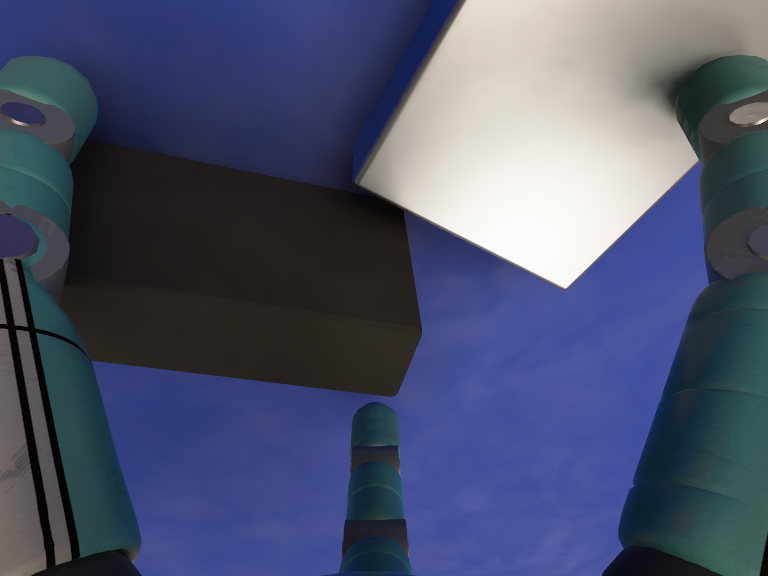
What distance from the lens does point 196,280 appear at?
99 millimetres

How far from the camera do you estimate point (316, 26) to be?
0.390ft

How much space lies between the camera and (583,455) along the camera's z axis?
25.1cm

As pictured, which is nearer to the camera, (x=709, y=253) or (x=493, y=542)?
(x=709, y=253)

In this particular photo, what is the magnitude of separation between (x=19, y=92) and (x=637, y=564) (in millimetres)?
122

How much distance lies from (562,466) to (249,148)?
227 millimetres

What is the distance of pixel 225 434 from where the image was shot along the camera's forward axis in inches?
8.84

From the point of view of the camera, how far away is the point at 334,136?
137 millimetres

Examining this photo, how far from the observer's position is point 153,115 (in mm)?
131

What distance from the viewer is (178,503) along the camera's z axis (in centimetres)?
26.3

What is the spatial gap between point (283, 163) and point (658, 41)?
0.098 metres

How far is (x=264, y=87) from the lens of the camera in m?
0.127

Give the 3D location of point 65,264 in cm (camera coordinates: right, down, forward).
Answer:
(-4.6, -0.3, 6.9)

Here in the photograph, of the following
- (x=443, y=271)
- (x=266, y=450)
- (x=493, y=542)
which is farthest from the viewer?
(x=493, y=542)

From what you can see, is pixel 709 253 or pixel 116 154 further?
pixel 116 154

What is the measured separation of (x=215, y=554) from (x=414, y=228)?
0.269m

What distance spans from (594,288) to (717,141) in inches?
3.86

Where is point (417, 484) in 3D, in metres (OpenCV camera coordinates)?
(0.018, 0.108, 0.262)

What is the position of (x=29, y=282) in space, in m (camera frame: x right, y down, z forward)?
(-0.047, -0.001, 0.063)

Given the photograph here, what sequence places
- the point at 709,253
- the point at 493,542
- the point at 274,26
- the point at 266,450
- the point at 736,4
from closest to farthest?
the point at 709,253, the point at 736,4, the point at 274,26, the point at 266,450, the point at 493,542

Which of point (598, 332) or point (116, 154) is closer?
point (116, 154)

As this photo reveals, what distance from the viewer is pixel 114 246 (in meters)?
0.101

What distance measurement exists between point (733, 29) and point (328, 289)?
103 mm
